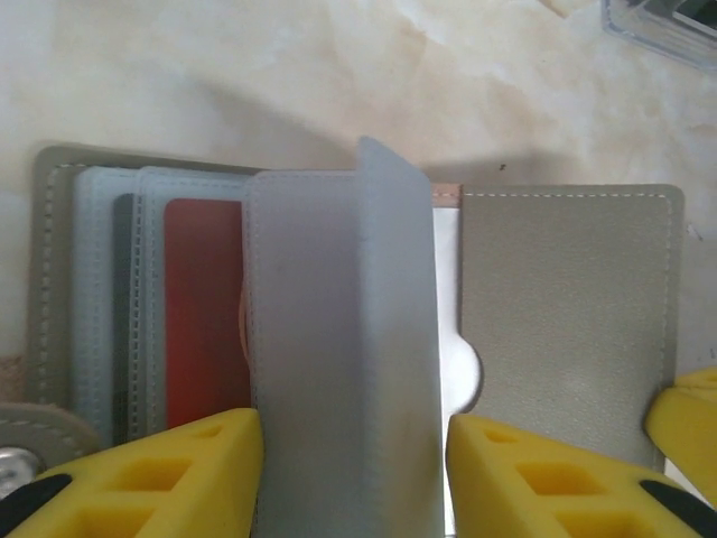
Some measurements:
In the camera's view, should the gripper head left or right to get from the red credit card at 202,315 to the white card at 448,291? right
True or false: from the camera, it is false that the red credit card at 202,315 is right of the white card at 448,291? true
